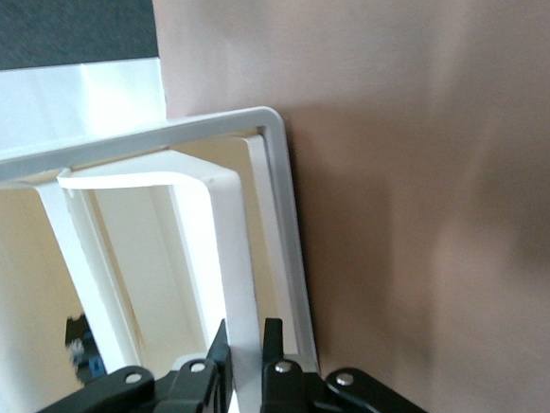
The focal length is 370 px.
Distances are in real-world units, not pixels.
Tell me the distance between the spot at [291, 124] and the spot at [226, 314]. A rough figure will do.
roughly 17 centimetres

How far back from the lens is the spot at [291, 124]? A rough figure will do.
roughly 27 centimetres

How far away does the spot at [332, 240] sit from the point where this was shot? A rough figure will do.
roughly 25 centimetres

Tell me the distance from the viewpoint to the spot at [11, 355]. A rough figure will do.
roughly 29 centimetres

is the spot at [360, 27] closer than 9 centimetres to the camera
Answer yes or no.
no

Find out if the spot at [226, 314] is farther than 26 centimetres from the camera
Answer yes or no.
no

